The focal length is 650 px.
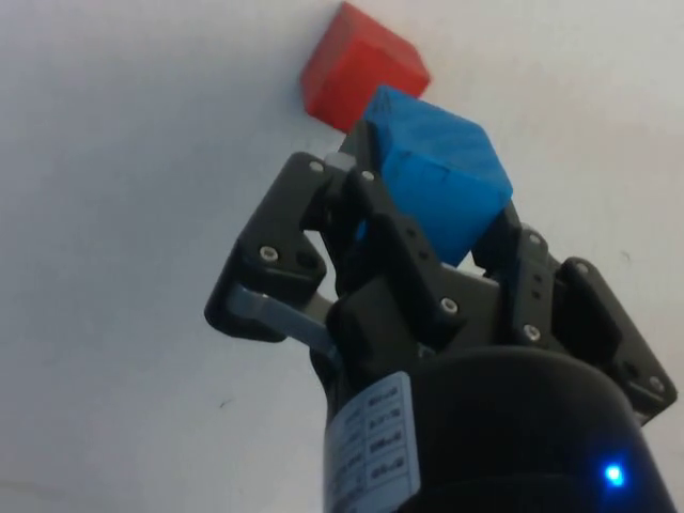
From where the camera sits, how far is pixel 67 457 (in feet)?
1.850

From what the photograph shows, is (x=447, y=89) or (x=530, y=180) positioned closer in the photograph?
(x=447, y=89)

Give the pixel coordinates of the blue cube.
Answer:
[440, 184]

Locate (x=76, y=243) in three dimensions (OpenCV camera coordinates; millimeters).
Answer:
(-177, -16, 433)

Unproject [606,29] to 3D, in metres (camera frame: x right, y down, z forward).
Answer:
(0.154, -0.140, 0.385)

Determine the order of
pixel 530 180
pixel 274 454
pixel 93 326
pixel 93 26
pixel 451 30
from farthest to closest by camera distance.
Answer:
pixel 274 454, pixel 93 326, pixel 530 180, pixel 451 30, pixel 93 26

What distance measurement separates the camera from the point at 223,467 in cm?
59.6

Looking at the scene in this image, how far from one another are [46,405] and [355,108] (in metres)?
0.360

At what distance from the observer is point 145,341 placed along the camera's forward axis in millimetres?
493

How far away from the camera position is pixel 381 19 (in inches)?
14.45

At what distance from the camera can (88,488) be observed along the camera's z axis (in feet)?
1.947

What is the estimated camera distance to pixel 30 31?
35.0 centimetres

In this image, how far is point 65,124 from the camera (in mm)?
383

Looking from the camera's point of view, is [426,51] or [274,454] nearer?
[426,51]

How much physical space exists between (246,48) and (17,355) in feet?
0.958

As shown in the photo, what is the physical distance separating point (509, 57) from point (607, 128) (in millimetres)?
89

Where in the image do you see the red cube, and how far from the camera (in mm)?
(359, 70), 330 mm

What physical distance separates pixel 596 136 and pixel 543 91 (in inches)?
2.10

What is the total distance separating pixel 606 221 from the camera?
472 mm
